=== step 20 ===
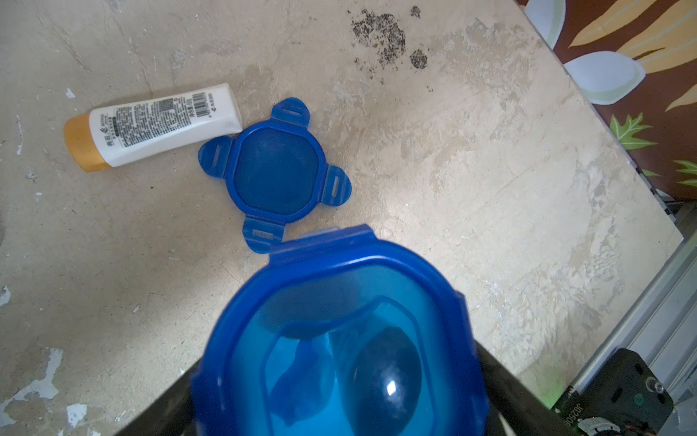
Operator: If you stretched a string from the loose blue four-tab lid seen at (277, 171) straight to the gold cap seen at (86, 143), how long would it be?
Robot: about 5.3 inches
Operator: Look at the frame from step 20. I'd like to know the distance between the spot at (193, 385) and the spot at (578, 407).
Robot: about 13.3 inches
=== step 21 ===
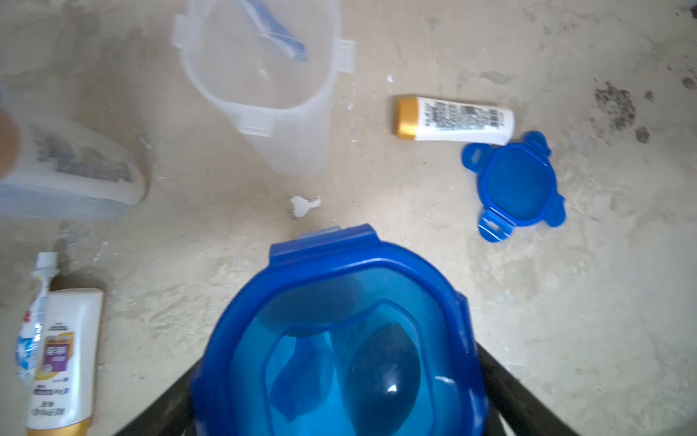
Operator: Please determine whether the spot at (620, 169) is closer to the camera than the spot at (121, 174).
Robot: no
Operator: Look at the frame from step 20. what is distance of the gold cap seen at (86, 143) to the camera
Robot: about 7.0 inches
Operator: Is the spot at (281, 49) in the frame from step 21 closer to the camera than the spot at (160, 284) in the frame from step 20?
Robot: no
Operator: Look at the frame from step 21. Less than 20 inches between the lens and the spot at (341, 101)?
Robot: yes
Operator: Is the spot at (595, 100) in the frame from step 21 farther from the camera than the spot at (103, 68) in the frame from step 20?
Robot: yes
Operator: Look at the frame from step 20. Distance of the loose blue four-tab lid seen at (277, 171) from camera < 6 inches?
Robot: no
